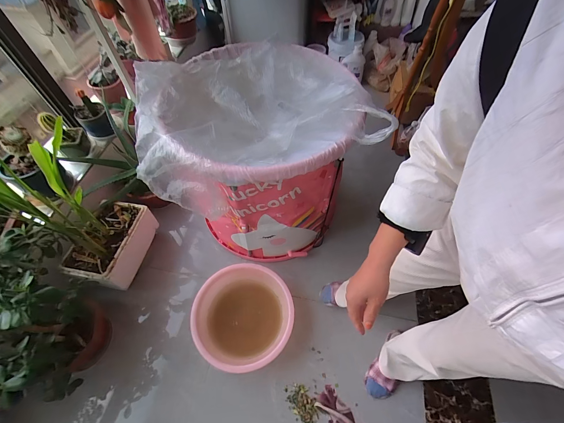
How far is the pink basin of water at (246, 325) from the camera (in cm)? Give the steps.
Opposite edges: (242, 263), (242, 373)
Actual size ≈ 43.3 cm
Apparent size = 373 - 263 = 110 px
Focal length ≈ 260 px
Distance = focal length × actual size / apparent size = 260 × 43.3 / 110 = 102.3 cm
